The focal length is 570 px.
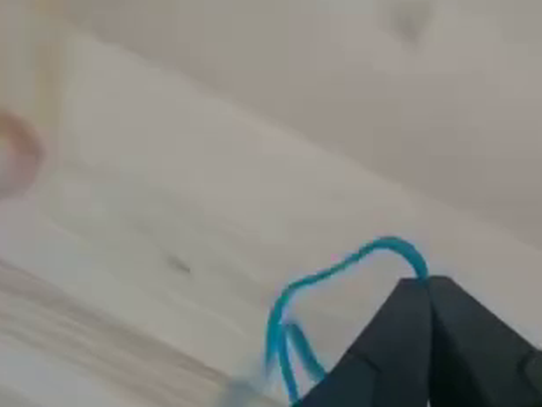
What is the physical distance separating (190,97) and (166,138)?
0.69 inches

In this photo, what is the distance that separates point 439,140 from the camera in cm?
19.5

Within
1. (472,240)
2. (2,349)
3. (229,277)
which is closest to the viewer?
(472,240)

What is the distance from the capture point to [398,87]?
19.9 centimetres

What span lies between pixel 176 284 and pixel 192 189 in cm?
3.6

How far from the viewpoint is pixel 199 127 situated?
0.218 m

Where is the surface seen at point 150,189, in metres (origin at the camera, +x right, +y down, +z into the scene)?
(-0.043, -0.005, 0.223)

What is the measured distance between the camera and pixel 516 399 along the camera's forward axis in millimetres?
59

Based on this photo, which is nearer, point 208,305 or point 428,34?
point 428,34

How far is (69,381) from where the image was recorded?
9.15 inches

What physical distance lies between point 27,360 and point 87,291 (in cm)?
3.7

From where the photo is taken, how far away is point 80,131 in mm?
229

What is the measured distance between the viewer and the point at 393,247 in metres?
0.200

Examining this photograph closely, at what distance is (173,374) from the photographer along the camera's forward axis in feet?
0.727

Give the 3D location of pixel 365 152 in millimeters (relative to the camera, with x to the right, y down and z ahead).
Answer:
(34, -18, 202)

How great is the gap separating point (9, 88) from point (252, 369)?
14.0cm

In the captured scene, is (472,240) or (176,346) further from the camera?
(176,346)

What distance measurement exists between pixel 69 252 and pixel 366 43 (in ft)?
0.445

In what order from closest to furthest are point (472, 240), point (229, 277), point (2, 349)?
point (472, 240) < point (229, 277) < point (2, 349)

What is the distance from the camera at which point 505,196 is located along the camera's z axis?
190mm

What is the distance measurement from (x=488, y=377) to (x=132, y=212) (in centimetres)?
17.8

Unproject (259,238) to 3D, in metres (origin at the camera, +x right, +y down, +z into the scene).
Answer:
(-0.003, 0.013, 0.212)
